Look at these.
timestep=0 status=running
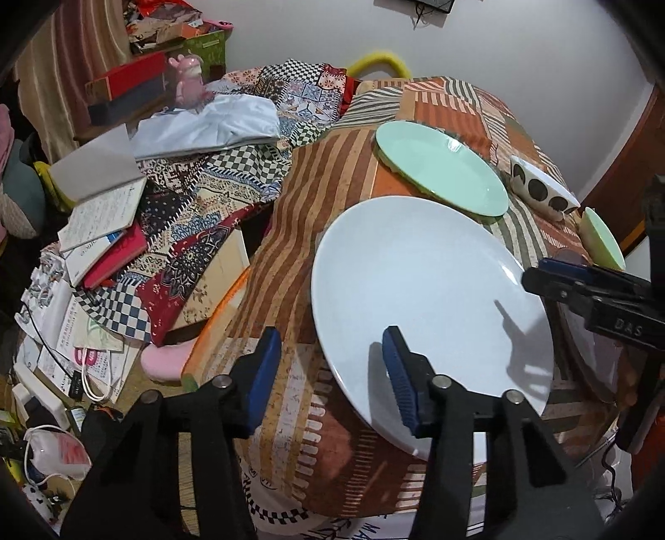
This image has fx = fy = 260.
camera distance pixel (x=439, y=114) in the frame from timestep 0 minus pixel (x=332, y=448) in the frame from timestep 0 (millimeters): 301
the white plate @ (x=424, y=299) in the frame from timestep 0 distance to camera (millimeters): 154
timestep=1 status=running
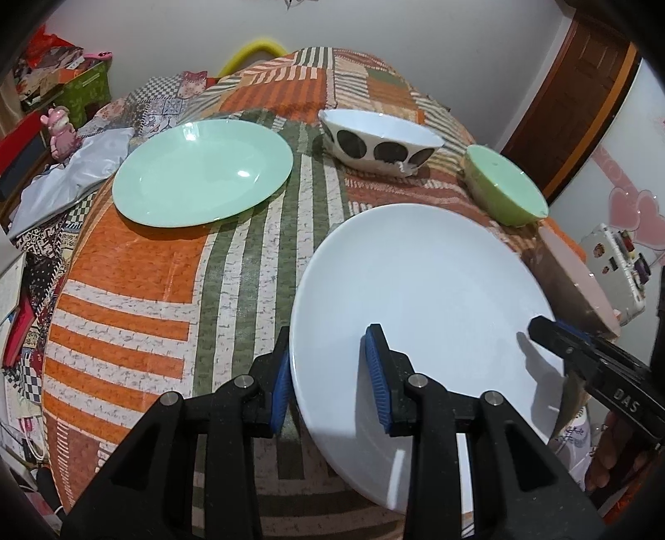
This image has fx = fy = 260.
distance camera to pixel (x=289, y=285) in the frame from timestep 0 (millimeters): 180
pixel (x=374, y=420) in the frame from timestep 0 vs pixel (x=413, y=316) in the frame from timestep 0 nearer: pixel (x=374, y=420) in the frame from timestep 0
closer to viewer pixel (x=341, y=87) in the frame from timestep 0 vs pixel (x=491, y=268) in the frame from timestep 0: pixel (x=491, y=268) in the frame from timestep 0
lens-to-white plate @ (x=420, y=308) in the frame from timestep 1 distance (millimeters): 149
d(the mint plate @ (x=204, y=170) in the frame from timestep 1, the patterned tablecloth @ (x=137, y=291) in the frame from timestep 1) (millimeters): 137
